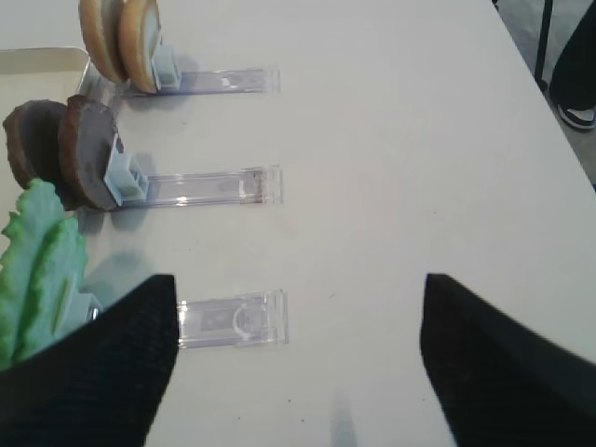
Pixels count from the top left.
Operator: How far back from the lens is pixel (102, 259) in centimeters?
Robot: Roughly 32.8 centimeters.
Operator: How far back from the lens is pixel (233, 234) in centimeters?
Robot: Roughly 34.5 centimeters.
Operator: How far back from the lens is pixel (425, 41) in centimeters?
Robot: Roughly 50.5 centimeters.
Operator: How far back from the lens is pixel (417, 378) in centimeters?
Robot: Roughly 28.4 centimeters.
Operator: How far back from the lens is pixel (314, 182) in centimeters?
Robot: Roughly 37.7 centimeters.
Operator: How far back from the lens is pixel (215, 325) in centimeters?
Robot: Roughly 30.1 centimeters.
Operator: Compute the depth of pixel (273, 166) in camera coordinates. Use centimeters.
Robot: Depth: 38.7 centimeters.
